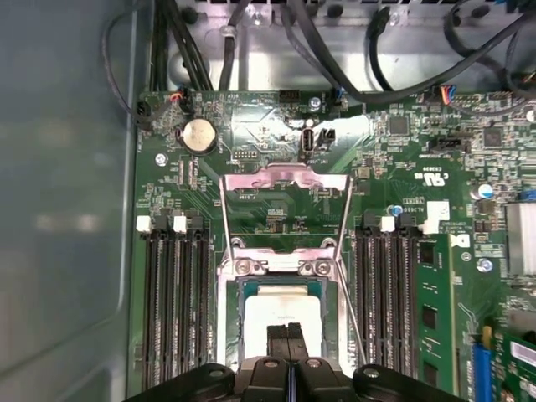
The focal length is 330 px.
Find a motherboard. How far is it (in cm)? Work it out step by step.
Pixel: (373, 225)
Opposite edges: (133, 241), (530, 248)
Size in the image = sqrt((530 - 133)**2 + (248 - 241)**2) = 397 px
True size ~ 23.1 cm
Depth = focal length * true size / size in the image = 330 * 23.1 / 397 = 19.2 cm
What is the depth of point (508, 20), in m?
0.23
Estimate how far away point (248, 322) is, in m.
0.19
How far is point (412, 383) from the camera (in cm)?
9.8
